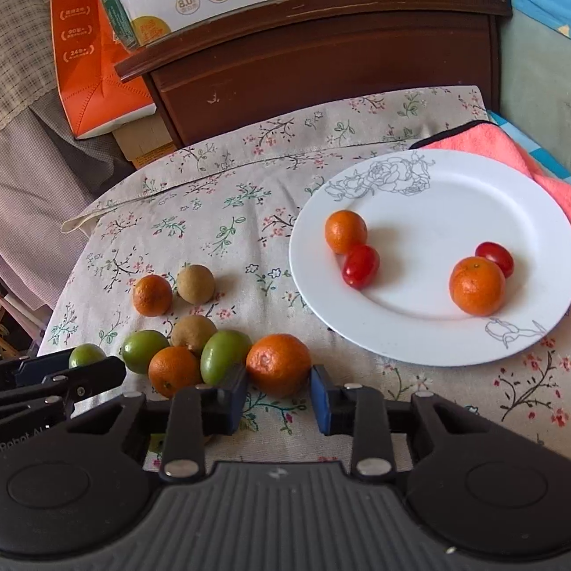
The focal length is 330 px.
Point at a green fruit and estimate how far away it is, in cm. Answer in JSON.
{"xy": [229, 348], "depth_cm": 17.0}
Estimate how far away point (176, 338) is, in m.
0.190
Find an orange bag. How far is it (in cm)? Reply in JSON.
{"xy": [97, 102], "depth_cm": 38.8}
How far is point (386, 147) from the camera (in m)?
0.311
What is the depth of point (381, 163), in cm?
25.6
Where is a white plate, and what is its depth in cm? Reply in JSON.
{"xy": [426, 207], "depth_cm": 22.0}
